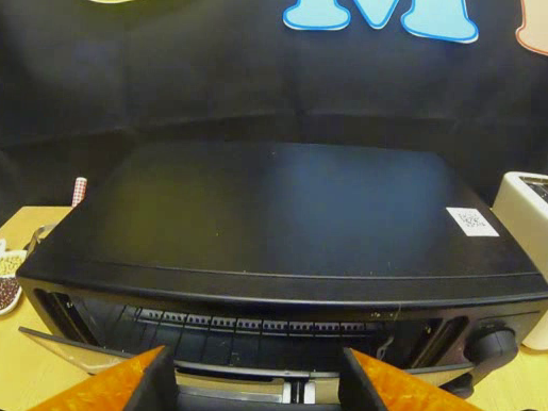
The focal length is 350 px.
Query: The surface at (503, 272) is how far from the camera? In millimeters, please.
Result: about 161 mm
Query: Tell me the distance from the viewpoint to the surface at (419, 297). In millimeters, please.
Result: about 147 mm
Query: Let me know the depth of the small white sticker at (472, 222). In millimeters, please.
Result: about 209 mm
